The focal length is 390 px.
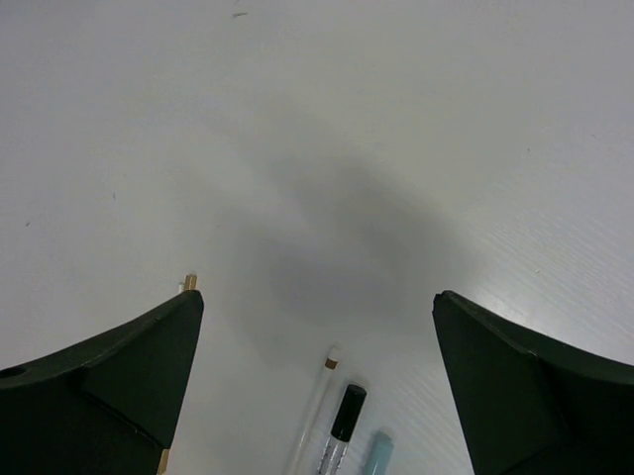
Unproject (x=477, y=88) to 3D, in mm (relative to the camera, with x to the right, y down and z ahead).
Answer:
(103, -103, 260)

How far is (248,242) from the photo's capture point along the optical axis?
11.48 inches

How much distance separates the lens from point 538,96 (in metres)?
0.251

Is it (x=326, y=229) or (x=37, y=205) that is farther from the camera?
(x=37, y=205)

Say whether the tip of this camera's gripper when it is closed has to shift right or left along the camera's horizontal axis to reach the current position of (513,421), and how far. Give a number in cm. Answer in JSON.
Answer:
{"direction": "right", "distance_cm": 4.7}

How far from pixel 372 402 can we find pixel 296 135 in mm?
197

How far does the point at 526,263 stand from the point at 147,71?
1.078ft

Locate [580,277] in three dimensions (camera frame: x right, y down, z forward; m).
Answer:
(0.158, 0.022, 0.238)

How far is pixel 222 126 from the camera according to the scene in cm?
30.4

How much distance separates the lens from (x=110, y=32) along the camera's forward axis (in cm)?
33.7

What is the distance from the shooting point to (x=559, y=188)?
0.800 feet

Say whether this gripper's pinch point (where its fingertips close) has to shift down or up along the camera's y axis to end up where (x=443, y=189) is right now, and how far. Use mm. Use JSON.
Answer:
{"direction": "up", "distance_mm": 57}

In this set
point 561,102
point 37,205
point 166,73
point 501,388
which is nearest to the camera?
point 501,388

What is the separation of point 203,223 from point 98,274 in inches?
4.14

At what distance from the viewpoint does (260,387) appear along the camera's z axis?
11.08 inches

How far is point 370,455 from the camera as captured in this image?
0.259 m

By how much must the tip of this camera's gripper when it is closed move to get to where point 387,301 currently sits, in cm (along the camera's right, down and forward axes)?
(4.6, 1.8, 11.5)

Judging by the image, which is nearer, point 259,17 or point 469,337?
point 469,337

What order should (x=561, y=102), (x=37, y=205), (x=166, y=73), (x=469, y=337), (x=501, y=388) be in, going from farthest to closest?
(x=37, y=205), (x=166, y=73), (x=561, y=102), (x=469, y=337), (x=501, y=388)

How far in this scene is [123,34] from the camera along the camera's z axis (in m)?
0.334

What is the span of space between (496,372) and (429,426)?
7.06 inches

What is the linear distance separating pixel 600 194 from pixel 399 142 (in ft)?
0.423

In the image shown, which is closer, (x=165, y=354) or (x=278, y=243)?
(x=165, y=354)

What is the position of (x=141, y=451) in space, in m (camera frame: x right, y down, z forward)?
(-0.047, 0.054, 0.099)

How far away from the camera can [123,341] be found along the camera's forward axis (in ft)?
0.309

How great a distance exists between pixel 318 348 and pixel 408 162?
0.144 meters

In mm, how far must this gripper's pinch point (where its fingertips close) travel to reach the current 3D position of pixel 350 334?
129
